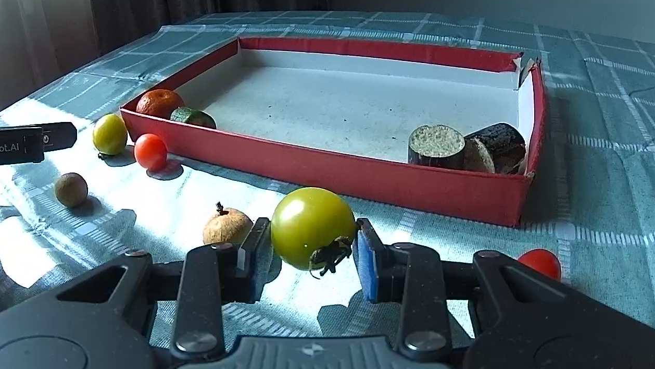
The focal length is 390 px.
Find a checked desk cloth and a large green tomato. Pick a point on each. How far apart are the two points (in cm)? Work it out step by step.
Checked desk cloth: pixel (629, 183), depth ≈ 19.8 cm
Large green tomato: pixel (314, 228), depth ≈ 12.7 cm
Difference across the image ≈ 21.6 cm
Depth difference = 19.8 - 12.7 = 7.1 cm
Distance = √(difference across the image² + depth difference²) = √(21.6² + 7.1²) = 22.7 cm
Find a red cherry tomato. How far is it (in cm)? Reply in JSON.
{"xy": [151, 150], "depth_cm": 27.7}
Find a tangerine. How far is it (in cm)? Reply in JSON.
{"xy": [159, 103], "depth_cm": 31.0}
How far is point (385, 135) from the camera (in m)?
0.292
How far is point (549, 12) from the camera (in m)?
0.910
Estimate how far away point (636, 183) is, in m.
0.195
